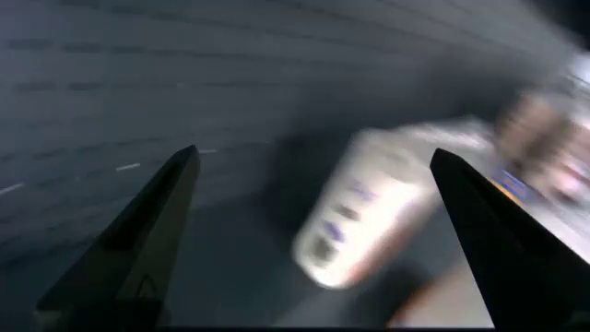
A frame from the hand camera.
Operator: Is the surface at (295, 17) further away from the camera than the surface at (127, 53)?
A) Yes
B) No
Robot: A
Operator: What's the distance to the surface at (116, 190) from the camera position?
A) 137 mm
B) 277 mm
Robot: B
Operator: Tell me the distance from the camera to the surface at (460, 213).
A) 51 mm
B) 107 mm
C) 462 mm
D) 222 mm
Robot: B
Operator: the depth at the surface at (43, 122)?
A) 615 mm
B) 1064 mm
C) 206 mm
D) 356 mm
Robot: C
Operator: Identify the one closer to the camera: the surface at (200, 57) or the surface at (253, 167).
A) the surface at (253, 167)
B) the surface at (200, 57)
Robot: B
